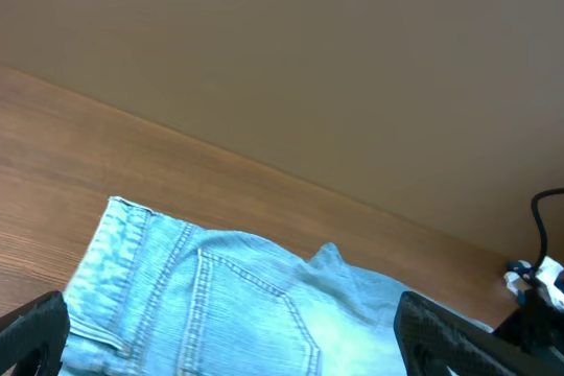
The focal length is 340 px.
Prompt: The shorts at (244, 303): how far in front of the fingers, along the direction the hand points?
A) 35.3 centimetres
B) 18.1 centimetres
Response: B

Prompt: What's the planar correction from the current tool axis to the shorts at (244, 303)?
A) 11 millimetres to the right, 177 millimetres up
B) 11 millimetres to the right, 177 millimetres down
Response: B

